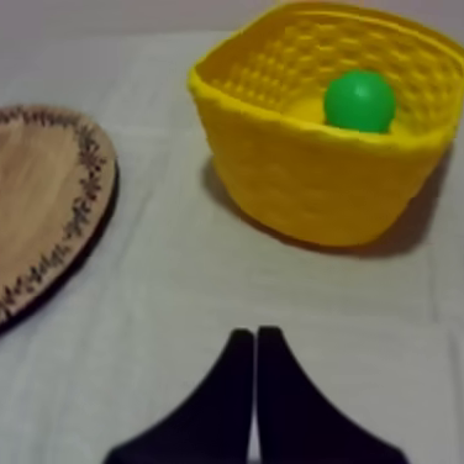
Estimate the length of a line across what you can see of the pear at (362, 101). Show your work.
Actual size: about 5.8 cm
Endpoints: (323, 101), (394, 101)
Apparent size = 394 - 323 = 71 px
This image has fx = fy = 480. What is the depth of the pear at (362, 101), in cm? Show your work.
Distance from the camera = focal length * actual size / apparent size = 480 * 5.8 / 71 = 39.2 cm
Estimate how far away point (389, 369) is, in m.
0.277
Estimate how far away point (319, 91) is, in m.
0.461
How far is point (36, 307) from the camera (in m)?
0.293
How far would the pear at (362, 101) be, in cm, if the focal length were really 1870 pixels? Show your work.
Distance from the camera = focal length * actual size / apparent size = 1870 * 5.8 / 71 = 152.8 cm
